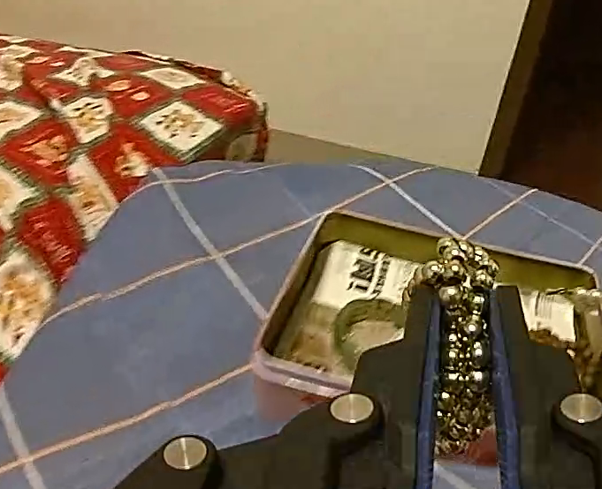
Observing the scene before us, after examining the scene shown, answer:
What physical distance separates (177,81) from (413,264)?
41.5 cm

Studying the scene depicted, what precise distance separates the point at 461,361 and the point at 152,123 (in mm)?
494

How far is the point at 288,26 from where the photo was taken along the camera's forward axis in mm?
1434

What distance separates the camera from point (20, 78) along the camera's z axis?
579 mm

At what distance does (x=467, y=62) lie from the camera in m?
1.379

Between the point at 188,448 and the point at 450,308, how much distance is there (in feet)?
0.209

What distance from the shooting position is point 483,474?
10.48 inches

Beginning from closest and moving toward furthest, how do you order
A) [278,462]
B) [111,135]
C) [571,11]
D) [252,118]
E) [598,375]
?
[278,462] < [598,375] < [111,135] < [252,118] < [571,11]

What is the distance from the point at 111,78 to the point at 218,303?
390mm

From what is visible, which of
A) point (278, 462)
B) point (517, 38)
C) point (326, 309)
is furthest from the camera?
point (517, 38)

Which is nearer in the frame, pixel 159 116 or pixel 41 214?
pixel 41 214

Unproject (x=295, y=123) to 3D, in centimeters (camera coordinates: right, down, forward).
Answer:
(-2.1, -35.9, 160.8)

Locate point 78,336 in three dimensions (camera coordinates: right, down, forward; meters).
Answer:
(-0.138, 0.058, 0.311)

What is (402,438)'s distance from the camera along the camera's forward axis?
0.079 meters

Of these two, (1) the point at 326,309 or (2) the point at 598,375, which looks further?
(1) the point at 326,309

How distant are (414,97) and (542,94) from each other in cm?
149.6

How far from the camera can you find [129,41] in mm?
1566

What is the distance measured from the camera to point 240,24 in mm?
1463

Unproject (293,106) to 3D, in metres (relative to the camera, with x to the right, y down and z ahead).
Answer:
(-0.031, -0.402, 1.579)

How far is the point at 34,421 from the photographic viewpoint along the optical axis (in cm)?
25.8

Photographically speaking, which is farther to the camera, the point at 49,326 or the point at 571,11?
the point at 571,11

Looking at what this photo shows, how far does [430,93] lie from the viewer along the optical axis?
1.460 meters

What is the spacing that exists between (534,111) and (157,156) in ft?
7.521
